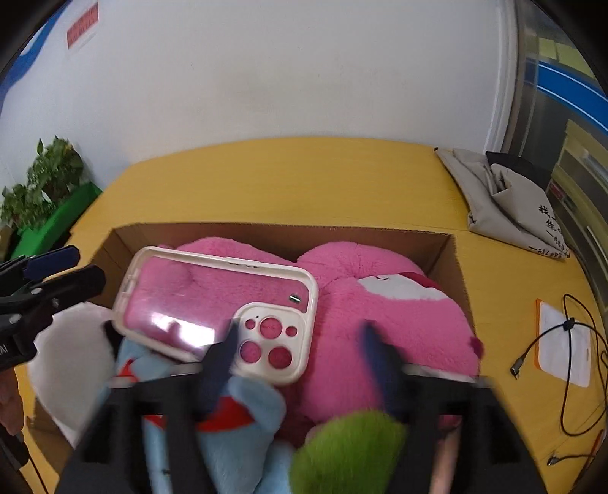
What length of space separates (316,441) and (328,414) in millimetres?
29

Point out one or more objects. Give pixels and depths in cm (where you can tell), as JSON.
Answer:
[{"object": "open cardboard box", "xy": [266, 228], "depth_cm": 23.0}, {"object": "orange-edged card", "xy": [562, 350]}, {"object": "white plush", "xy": [72, 360]}, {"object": "big pink plush toy", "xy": [398, 323], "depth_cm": 12.5}, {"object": "green furry toy", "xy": [349, 452], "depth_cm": 7.0}, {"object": "grey cloth bag", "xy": [505, 205]}]

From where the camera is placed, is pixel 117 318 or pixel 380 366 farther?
pixel 117 318

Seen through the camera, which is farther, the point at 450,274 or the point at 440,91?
the point at 440,91

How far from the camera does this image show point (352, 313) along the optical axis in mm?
139

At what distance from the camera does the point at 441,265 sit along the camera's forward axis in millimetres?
209

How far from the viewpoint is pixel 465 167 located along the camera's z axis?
1.339 feet

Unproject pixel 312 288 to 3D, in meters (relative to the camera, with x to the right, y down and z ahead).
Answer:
(0.007, 0.017, 0.142)

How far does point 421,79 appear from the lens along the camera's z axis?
412mm

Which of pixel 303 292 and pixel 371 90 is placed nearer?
pixel 303 292

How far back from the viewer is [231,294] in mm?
151

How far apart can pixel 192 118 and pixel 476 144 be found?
892mm

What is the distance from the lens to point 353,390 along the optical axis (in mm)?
106

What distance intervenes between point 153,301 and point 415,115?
0.71 metres

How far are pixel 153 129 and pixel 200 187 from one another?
1.346 ft

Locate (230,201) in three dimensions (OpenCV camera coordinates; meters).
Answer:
(-0.132, -0.112, 0.410)

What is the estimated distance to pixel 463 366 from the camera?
9.3 cm

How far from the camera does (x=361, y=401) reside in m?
0.10
